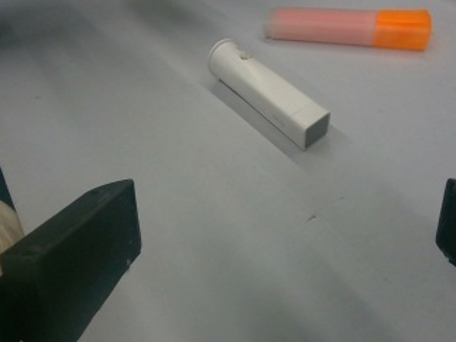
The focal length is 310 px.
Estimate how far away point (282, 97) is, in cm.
17.1
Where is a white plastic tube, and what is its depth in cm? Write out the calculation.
Pixel: (291, 110)
Opposite edges: (255, 108), (278, 77)
Span in the image = sqrt((278 - 255)^2 + (108 - 77)^2) = 39 px
Actual span ≈ 2.2 cm
Distance from the camera = focal length * actual span / span in the image = 310 * 2.2 / 39 = 17.5 cm
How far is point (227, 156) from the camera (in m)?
0.18
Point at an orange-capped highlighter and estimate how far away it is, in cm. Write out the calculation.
Pixel: (394, 29)
Opposite edges: (265, 26), (430, 30)
Span in the image = sqrt((430 - 265)^2 + (30 - 26)^2) = 165 px
Actual span ≈ 11.2 cm
Distance from the camera = focal length * actual span / span in the image = 310 * 11.2 / 165 = 21.0 cm
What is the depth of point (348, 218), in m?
0.15
